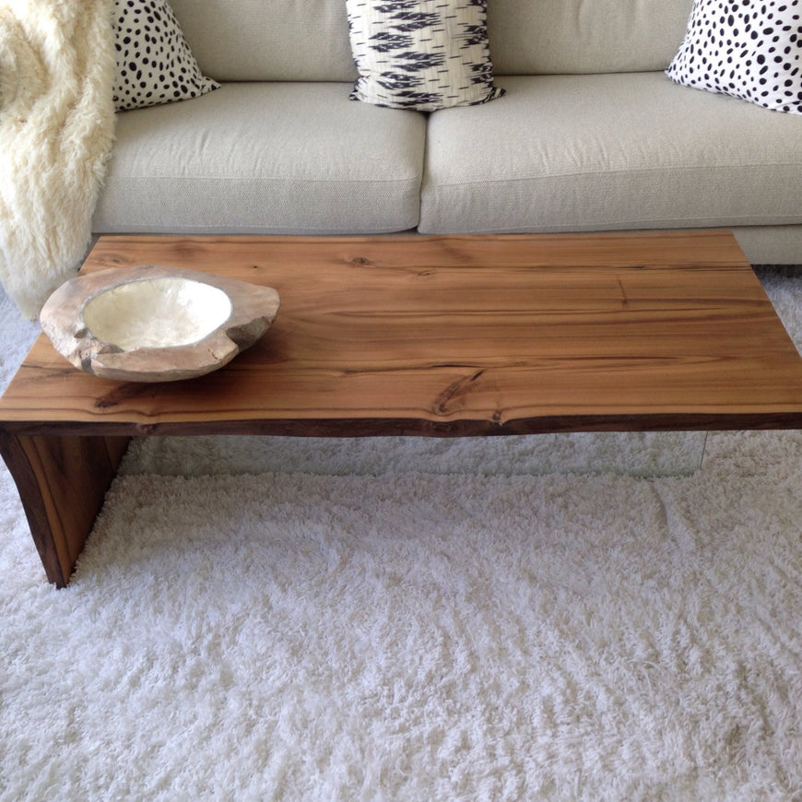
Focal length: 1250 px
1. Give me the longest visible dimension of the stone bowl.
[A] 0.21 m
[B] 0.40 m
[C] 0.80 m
[B]
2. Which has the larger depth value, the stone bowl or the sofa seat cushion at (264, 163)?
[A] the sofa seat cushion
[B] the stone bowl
[A]
